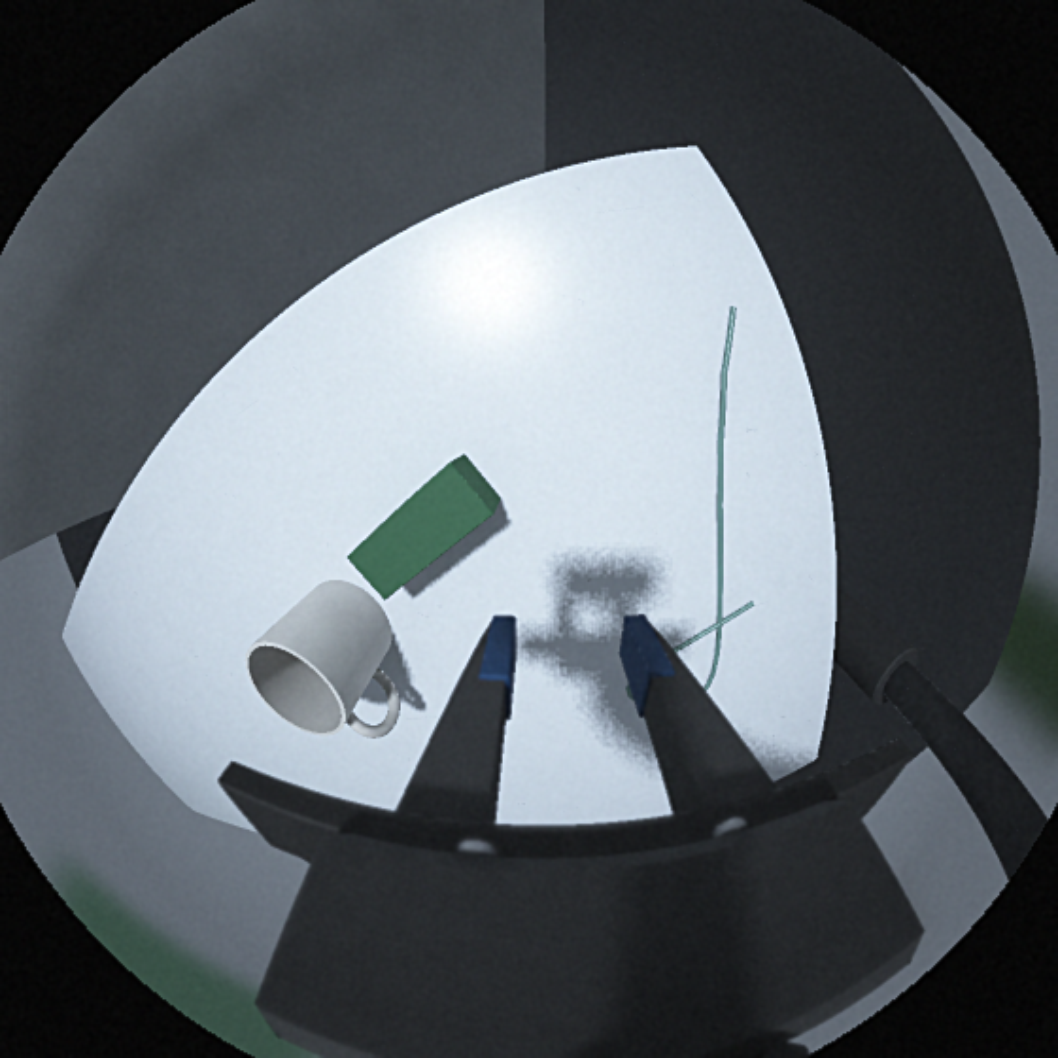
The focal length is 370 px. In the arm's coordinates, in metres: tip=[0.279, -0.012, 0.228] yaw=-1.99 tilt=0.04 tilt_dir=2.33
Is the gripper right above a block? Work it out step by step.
Block: pixel (426, 526)
Spot straight below the gripper: (555, 508)
Error right in the image ~ -0.077 m
Error up in the image ~ 0.000 m
Image right, in the arm's axes = (cos(yaw), sin(yaw)) = (cos(-1.99), sin(-1.99)) = (-0.407, -0.913)
Image up, in the arm's axes = (-sin(yaw), cos(yaw)) = (0.913, -0.407)
Move = error right * image right + error up * image up = -0.077 * (-0.407, -0.913) + 0.000 * (0.913, -0.407) = (0.031, 0.070) m
New position = tip + move = (0.279, -0.012) + (0.031, 0.070) = (0.310, 0.058) m
Distance to move = sqrt(0.031**2 + 0.070**2) = 0.077 m
Lined up (within 0.02 m)? 0.077 >= 0.02, so no
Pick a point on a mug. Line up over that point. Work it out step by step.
Mug: pixel (337, 650)
Spot straight below the gripper: (555, 508)
Error right in the image ~ -0.140 m
Error up in the image ~ -0.077 m
Image right, in the arm's axes = (cos(yaw), sin(yaw)) = (cos(-1.99), sin(-1.99)) = (-0.407, -0.913)
Image up, in the arm's axes = (-sin(yaw), cos(yaw)) = (0.913, -0.407)
Move = error right * image right + error up * image up = -0.140 * (-0.407, -0.913) + (-0.077) * (0.913, -0.407) = (-0.013, 0.159) m
New position = tip + move = (0.279, -0.012) + (-0.013, 0.159) = (0.266, 0.147) m
Distance to move = sqrt((-0.013)**2 + 0.159**2) = 0.160 m
Lined up to begin with (within 0.02 m)? 0.160 >= 0.02, so no
